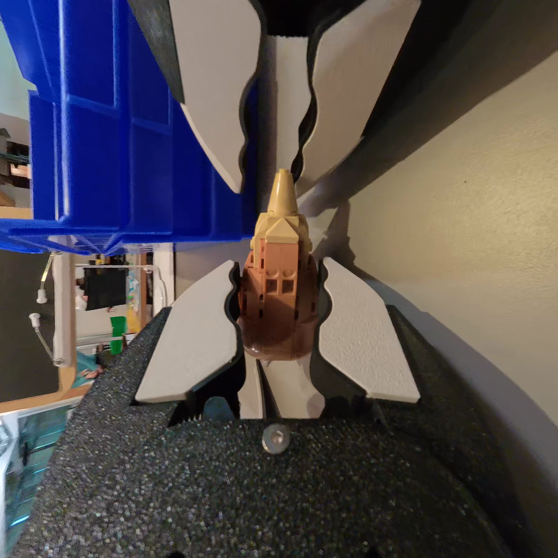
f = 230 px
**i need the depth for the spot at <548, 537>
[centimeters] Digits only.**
7.9

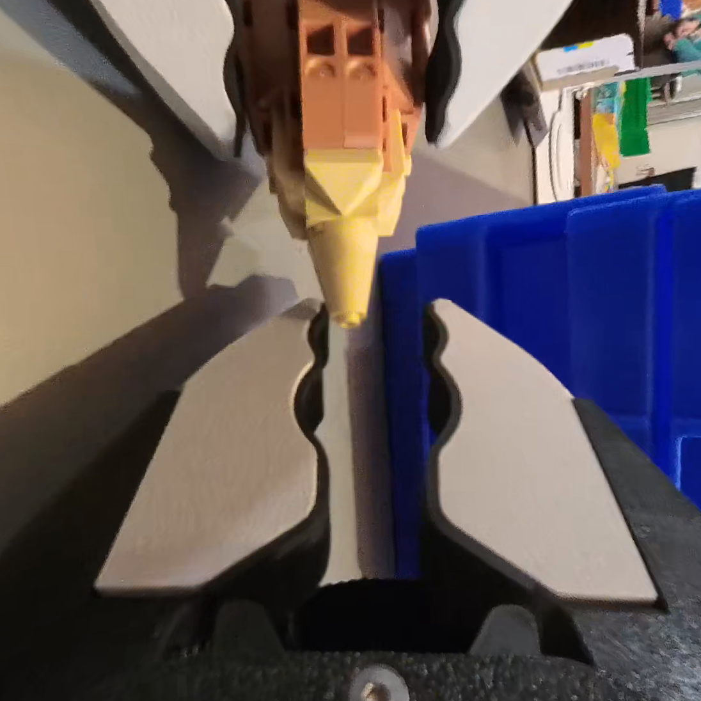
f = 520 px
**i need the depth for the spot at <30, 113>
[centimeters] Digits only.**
10.1

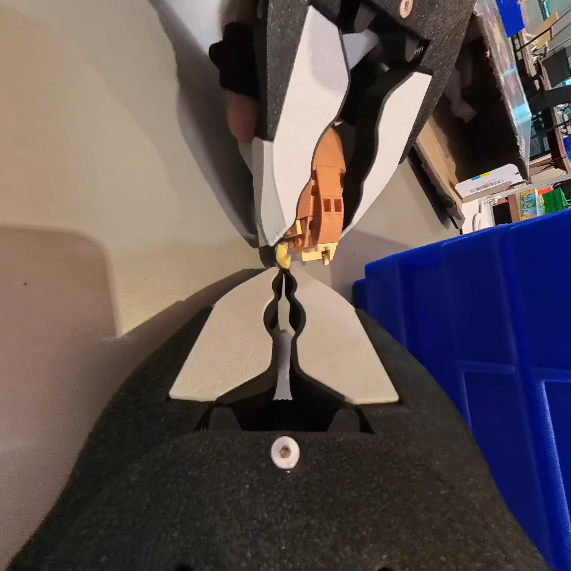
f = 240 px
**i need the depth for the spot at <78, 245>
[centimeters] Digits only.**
10.3

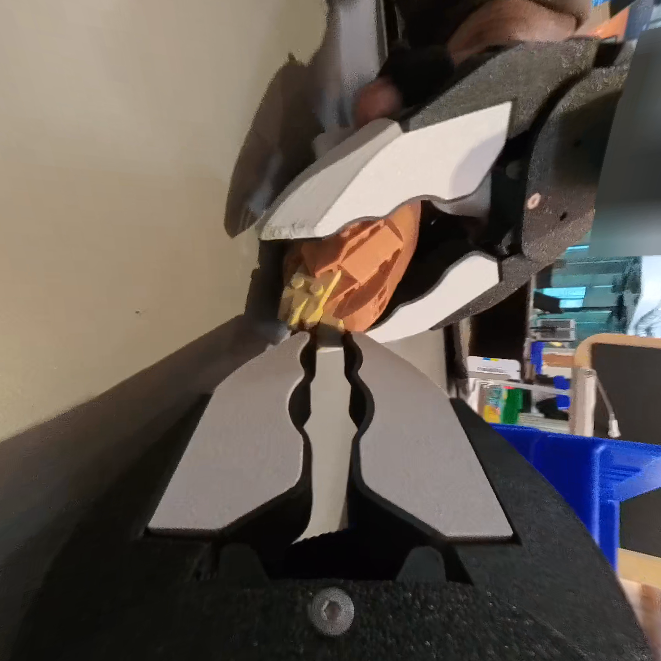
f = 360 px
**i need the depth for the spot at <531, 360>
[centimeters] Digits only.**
436.5

